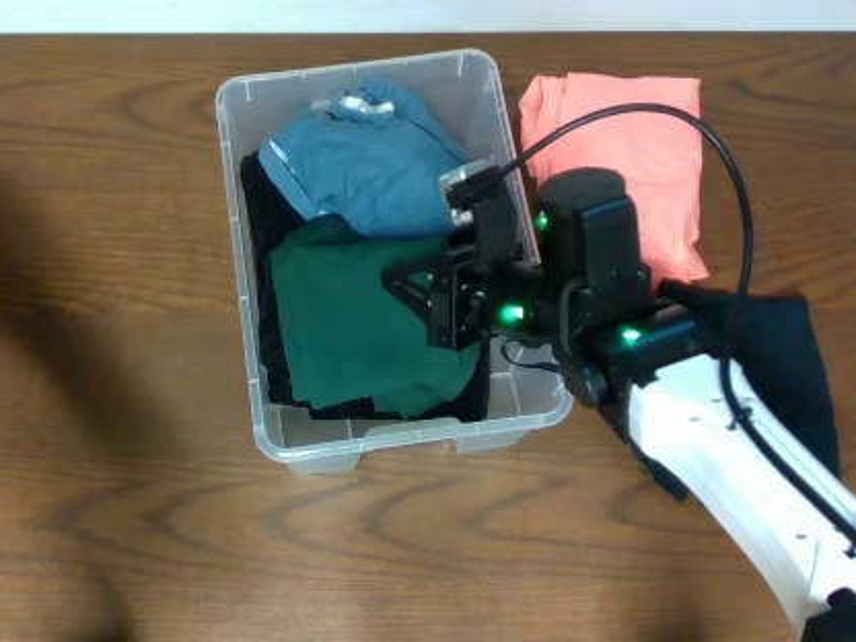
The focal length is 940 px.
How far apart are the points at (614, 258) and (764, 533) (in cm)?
20.0
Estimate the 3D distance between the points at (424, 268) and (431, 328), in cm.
5.3
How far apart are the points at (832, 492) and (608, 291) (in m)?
0.192
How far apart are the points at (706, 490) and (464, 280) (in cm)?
23.6
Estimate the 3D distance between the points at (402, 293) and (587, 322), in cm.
18.6
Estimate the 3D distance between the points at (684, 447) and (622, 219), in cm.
14.9
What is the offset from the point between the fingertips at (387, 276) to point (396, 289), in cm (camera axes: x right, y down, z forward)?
0.6, 1.1, -1.1
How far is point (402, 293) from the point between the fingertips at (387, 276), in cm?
2.4
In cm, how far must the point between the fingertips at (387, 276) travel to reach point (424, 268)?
5.6
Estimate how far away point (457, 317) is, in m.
0.694
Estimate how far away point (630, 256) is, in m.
0.604
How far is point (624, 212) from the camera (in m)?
0.588
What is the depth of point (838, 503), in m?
0.470
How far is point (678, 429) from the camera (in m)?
0.538
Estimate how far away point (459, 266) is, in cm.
68.1
